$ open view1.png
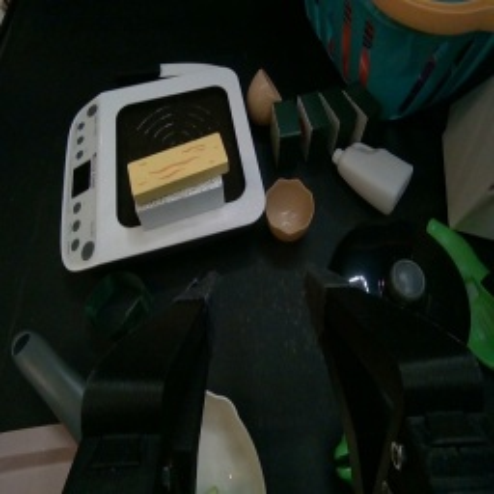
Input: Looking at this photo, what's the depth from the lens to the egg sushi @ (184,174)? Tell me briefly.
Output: 23.2 cm.
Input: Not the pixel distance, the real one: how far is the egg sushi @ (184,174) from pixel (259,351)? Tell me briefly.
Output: Somewhere around 12.1 cm.
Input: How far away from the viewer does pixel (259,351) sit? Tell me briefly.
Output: It's about 24.4 cm away.
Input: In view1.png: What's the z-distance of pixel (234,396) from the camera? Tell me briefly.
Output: 23.1 cm from the camera.
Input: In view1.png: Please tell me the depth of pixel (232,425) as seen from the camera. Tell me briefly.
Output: About 20.9 cm from the camera.
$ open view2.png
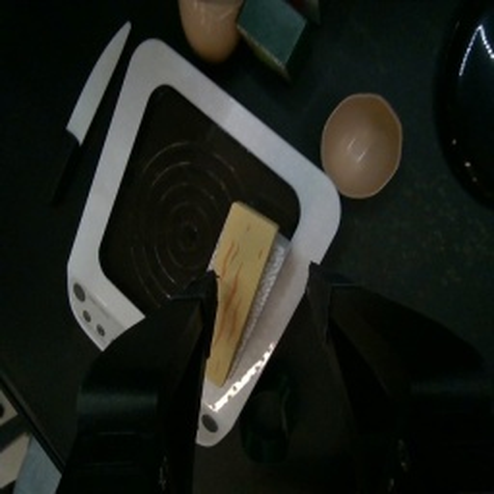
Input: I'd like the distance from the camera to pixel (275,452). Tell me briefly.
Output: It's about 22.1 cm away.
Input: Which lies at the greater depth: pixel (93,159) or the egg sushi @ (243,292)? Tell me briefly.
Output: Farther: pixel (93,159)
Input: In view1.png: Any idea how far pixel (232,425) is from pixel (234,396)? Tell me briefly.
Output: approx 2.3 cm
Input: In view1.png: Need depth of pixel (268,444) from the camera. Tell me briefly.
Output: 21.7 cm.
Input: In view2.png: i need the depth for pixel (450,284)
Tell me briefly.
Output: That's 18.8 cm.
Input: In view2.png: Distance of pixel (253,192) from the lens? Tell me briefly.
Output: About 19.7 cm.
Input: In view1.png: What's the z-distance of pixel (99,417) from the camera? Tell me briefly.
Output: 6.3 cm, roughly.
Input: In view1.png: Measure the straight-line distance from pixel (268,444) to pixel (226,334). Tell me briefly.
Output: About 7.0 cm, straight-line.
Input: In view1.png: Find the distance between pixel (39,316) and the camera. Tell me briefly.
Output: 25.1 cm, roughly.
